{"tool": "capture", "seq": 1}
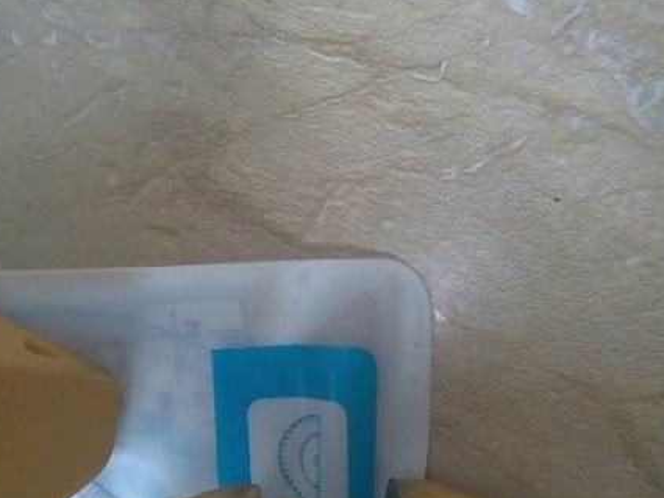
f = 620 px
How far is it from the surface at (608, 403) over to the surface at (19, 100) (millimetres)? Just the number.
121
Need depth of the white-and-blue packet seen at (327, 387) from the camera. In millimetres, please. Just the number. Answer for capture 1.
90
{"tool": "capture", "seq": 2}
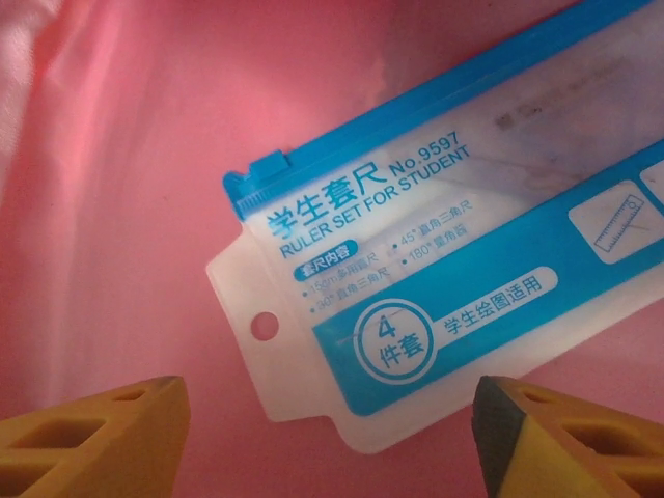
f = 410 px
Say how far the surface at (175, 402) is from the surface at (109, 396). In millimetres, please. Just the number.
14
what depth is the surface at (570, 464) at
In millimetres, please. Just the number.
59
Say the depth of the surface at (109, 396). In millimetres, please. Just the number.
79
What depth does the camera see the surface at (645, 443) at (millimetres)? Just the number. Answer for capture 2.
63
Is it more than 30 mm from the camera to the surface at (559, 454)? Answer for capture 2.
yes
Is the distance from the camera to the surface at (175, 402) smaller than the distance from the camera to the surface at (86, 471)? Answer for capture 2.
no
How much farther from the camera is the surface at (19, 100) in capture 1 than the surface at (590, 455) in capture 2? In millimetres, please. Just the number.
67
